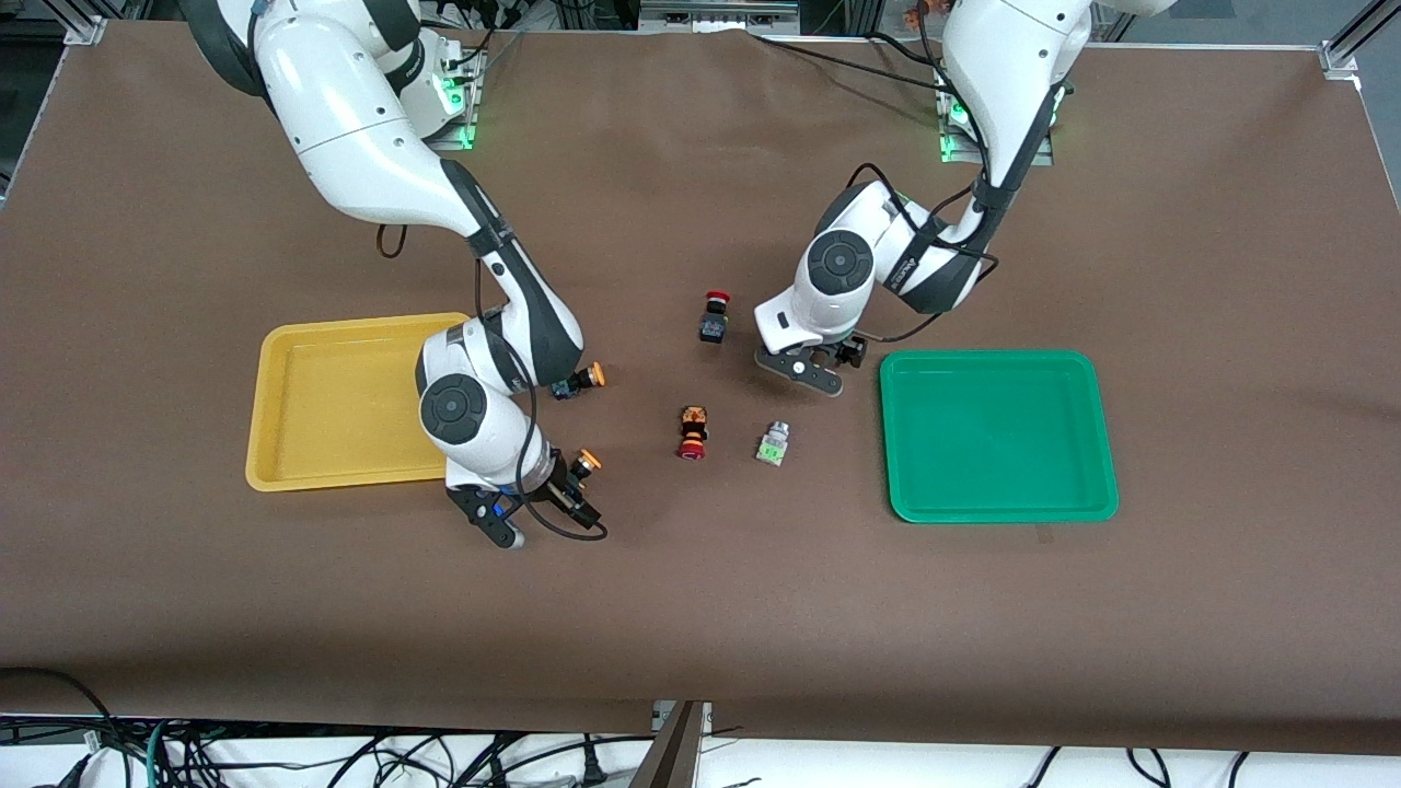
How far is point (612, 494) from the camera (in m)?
1.058
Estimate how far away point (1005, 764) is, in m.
0.950
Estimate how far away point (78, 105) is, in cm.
128.5
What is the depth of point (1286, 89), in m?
1.303
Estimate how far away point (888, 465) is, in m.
1.058
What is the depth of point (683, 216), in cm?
121.1
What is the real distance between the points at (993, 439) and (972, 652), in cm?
31.2
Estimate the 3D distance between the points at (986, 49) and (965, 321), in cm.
55.2
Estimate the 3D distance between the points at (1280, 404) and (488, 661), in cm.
124.5
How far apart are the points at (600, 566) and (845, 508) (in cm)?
36.7
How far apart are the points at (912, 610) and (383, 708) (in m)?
0.735
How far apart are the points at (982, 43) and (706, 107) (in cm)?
68.2
